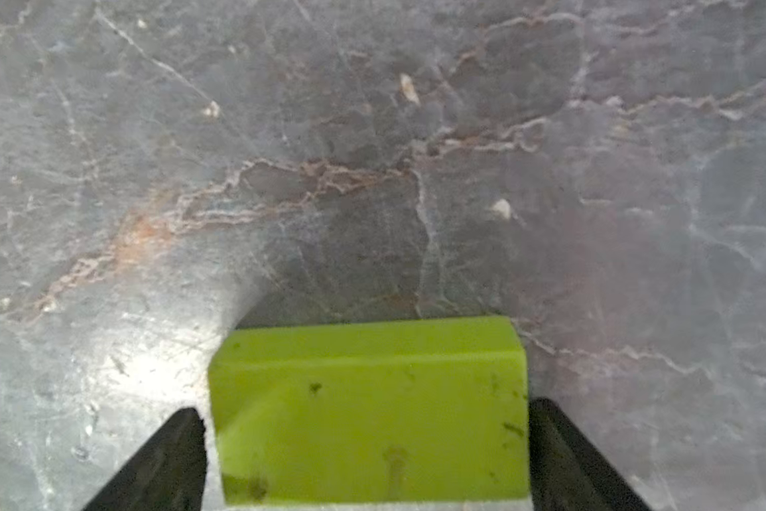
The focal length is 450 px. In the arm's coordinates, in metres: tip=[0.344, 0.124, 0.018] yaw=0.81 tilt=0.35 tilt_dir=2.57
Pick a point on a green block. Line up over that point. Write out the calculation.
Green block: pixel (379, 412)
Where the gripper would land: (365, 445)
Offset right in the picture ~ 0.002 m
Offset up in the picture ~ 0.013 m
Picture right, in the arm's axes = (cos(yaw), sin(yaw)) = (cos(0.81), sin(0.81)) = (0.689, 0.724)
Picture up, in the arm's axes = (-sin(yaw), cos(yaw)) = (-0.724, 0.689)
Move = offset right * picture right + offset up * picture up = 0.002 * (0.689, 0.724) + 0.013 * (-0.724, 0.689) = (-0.008, 0.010) m
Target = tip + move = (0.344, 0.124) + (-0.008, 0.010) = (0.336, 0.134) m
Length of the move = sqrt((-0.008)**2 + 0.010**2) = 0.013 m
Already lined up (within 0.02 m)? 0.013 < 0.02, so yes
